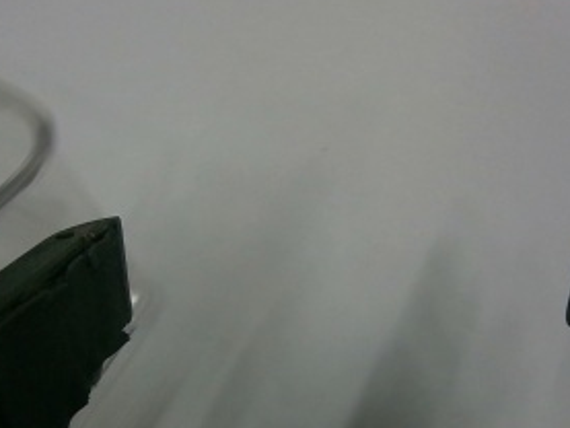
I'd like the distance from the camera to the surface at (40, 173). Measure in cm. Roughly is fine. Tell me briefly. About 16 centimeters.
Estimate how far from the lens the surface at (558, 68) is. Measure in cm. Roughly is fine. Tell me briefly. Depth: 20 centimeters.
Is the surface at (562, 173) less than 11 centimeters out from the lens? Write 1 for yes and 0 for no. 0
What is the distance between the camera and the surface at (21, 344)? Measure in cm. Roughly is fine. Tell me briefly. The depth is 6 centimeters.
Pick the farther one: the surface at (560, 346) or the surface at (305, 64). Tell me briefly. I think the surface at (305, 64).
Give me the range from the camera to the surface at (342, 354). Measure in cm. Roughly is fine. Tell me briefly. Depth: 14 centimeters.
